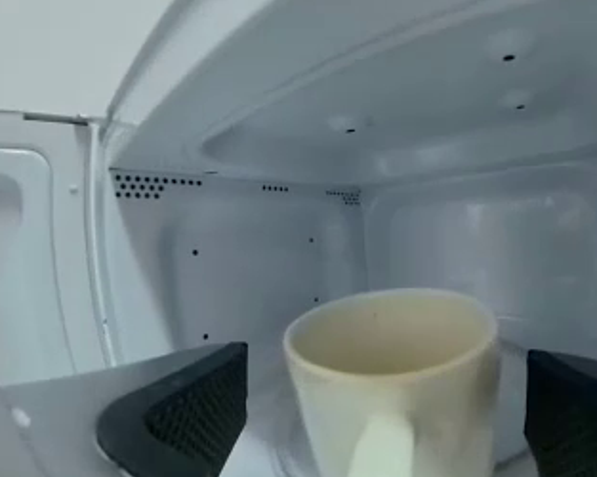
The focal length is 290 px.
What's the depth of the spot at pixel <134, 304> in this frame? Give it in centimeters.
17.5 cm

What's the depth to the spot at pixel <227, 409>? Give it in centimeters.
7.9 cm

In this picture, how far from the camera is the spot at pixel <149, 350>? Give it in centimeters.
18.1 cm

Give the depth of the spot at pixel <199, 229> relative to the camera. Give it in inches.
8.2 in

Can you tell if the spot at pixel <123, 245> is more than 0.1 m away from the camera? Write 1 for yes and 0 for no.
1

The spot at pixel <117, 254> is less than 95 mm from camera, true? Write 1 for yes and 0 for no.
0

